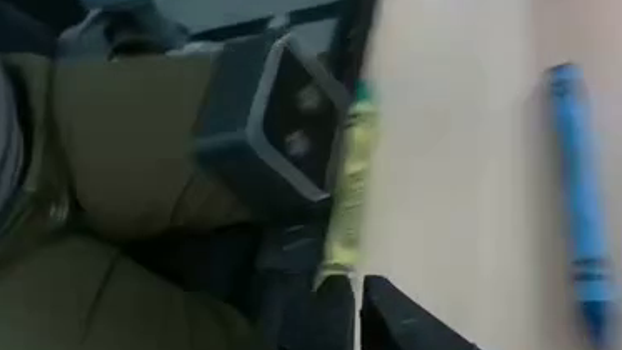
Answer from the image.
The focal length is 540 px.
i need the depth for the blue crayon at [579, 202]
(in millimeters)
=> 153 mm.
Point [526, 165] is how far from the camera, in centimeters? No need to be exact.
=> 17 cm.
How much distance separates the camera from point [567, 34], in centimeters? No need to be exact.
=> 19 cm.
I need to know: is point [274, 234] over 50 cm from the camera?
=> No.
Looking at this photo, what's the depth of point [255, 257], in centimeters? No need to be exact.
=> 20 cm.
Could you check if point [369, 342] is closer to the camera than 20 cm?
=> Yes.
